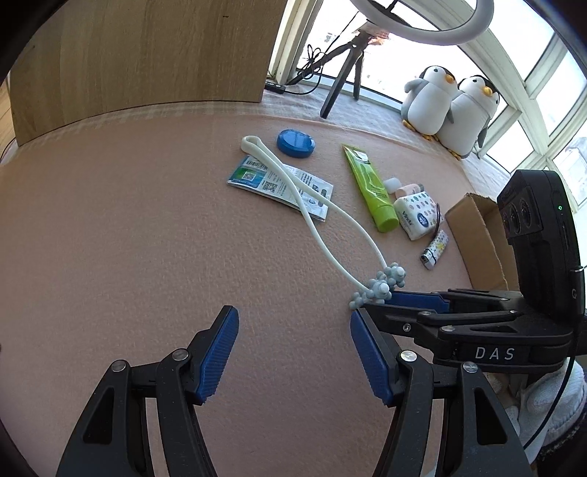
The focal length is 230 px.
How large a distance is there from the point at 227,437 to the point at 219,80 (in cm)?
43.8

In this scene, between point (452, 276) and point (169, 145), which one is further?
point (452, 276)

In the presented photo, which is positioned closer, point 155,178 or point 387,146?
point 155,178

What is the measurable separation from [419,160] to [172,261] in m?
0.464

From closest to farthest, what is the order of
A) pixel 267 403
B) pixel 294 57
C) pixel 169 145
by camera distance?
1. pixel 267 403
2. pixel 169 145
3. pixel 294 57

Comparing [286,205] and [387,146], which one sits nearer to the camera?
[286,205]

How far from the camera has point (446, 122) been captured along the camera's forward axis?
0.457 metres

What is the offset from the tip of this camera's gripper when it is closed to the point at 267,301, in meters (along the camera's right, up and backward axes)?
(-0.022, -0.007, -0.050)

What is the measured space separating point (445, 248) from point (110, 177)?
1.490 ft

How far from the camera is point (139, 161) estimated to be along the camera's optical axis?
8.05 inches

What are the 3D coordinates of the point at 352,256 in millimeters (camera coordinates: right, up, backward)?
(58, -7, -225)

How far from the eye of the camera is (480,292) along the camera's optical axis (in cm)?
13.8

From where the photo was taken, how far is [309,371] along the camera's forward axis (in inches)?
6.40

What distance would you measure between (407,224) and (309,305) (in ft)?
0.544

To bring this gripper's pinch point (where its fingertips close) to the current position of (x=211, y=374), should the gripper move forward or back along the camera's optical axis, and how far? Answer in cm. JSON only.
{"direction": "back", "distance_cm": 5.9}

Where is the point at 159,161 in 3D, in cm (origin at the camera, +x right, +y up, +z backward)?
(-15.6, 10.2, -21.2)

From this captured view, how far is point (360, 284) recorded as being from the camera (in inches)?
7.60

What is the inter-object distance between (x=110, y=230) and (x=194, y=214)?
0.293 feet

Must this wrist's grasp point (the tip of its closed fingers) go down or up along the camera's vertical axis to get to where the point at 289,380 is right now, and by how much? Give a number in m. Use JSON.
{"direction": "down", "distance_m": 0.067}

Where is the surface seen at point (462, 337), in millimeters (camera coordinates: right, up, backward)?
(73, -38, -74)

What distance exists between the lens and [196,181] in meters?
0.213

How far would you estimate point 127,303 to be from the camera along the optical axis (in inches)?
5.61

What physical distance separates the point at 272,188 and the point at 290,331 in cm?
14.1

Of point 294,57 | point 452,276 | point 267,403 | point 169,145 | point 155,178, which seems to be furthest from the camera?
point 294,57

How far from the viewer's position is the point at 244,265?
0.620ft

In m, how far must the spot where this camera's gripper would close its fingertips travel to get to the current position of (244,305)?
0.060

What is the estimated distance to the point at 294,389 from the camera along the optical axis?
153 mm
